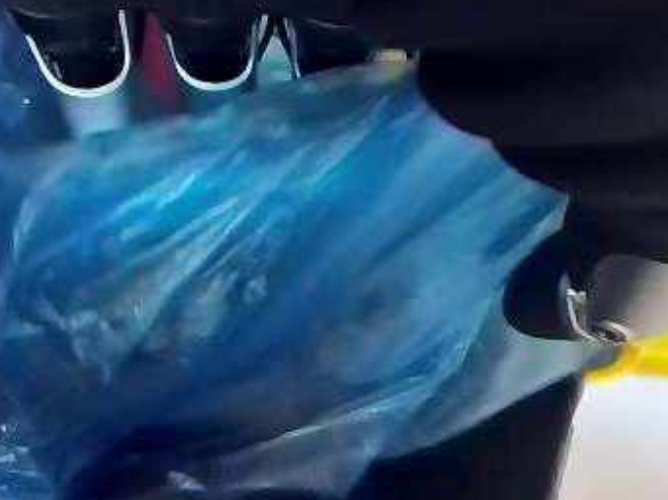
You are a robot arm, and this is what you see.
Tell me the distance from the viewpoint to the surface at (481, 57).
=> Roughly 7.4cm.
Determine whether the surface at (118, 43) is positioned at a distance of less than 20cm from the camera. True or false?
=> true
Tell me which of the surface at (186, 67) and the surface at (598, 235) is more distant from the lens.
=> The surface at (186, 67) is further.
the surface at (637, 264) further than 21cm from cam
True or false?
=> false
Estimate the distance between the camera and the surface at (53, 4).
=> Estimated at 7.5cm.
